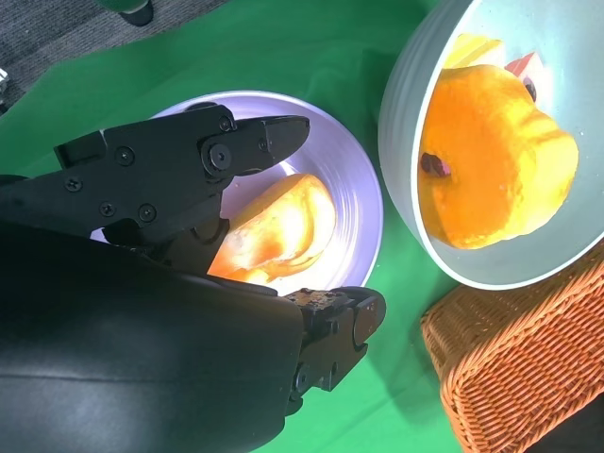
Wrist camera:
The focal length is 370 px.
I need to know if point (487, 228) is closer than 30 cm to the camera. Yes.
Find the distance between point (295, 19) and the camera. The camera depth at point (295, 19) is 22.3 cm.
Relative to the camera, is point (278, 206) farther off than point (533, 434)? No.
